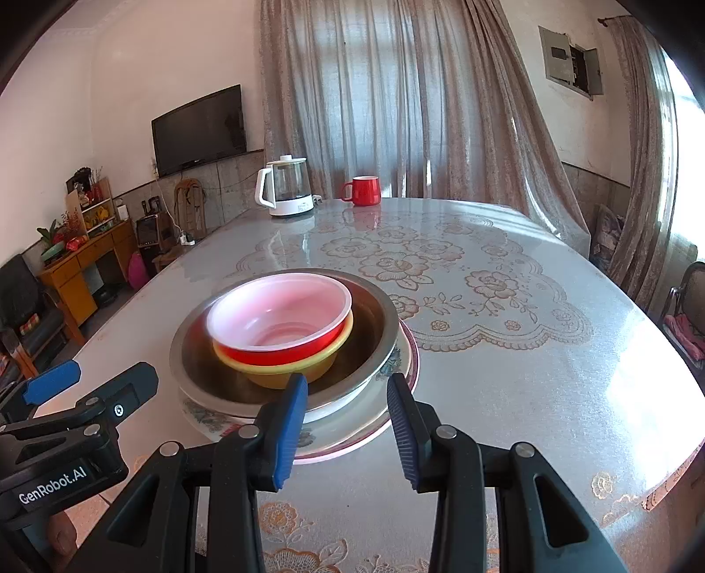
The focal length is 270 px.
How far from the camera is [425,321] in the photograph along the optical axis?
1.001 feet

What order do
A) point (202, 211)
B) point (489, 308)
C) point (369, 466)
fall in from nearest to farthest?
point (369, 466)
point (489, 308)
point (202, 211)

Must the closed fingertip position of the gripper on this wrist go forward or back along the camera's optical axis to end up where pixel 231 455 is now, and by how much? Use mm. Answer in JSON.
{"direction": "back", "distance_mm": 66}

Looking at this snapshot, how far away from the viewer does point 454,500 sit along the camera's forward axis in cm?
4.8

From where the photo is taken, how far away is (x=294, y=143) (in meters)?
1.697

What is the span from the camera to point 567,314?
29.1 centimetres

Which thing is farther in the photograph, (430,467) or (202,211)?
(202,211)

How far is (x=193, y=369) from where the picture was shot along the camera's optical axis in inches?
6.58

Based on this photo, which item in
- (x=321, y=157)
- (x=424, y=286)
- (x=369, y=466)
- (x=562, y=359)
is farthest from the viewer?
(x=321, y=157)

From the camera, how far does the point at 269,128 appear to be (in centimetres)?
160.5

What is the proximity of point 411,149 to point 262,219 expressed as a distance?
4.672 feet

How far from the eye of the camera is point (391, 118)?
1521 millimetres

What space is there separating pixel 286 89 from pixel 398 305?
77.97 inches

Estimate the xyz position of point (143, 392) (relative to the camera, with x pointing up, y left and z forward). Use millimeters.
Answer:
(-40, 98, 99)

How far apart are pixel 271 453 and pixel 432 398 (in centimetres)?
17.8

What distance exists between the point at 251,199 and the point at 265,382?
220.8 centimetres

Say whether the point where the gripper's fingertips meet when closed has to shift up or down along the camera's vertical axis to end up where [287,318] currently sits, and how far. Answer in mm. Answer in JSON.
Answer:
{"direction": "up", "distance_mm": 27}

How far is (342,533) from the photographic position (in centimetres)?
12.5

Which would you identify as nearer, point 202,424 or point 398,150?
point 202,424

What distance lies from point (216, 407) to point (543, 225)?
6.644 ft

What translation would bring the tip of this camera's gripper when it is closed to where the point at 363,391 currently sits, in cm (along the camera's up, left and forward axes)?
(-2.2, -1.1, 5.7)

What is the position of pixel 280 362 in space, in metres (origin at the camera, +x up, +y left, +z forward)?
(-0.035, 0.043, 0.169)

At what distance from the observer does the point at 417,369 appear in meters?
0.207

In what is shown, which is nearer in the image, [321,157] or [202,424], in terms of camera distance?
[202,424]

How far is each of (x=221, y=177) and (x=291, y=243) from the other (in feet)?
6.377

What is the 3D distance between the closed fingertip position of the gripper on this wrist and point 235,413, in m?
0.065

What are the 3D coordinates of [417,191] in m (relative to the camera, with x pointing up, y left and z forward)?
(0.855, -0.519, 1.804)
